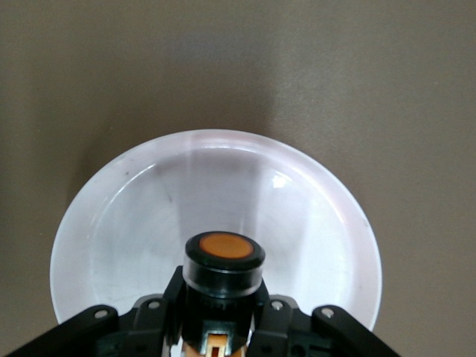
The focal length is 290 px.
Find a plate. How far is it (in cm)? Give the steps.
Position in the image: (179, 186)
Edges: (60, 224), (372, 231)
Size in pixels = √((372 − 60)² + (231 − 224)²) = 312 px
Physical size ≈ 17.3 cm
Distance from the camera = focal length × physical size / size in pixels = 290 × 17.3 / 312 = 16.1 cm
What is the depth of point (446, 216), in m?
0.175
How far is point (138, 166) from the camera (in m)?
0.157
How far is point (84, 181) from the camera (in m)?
0.168
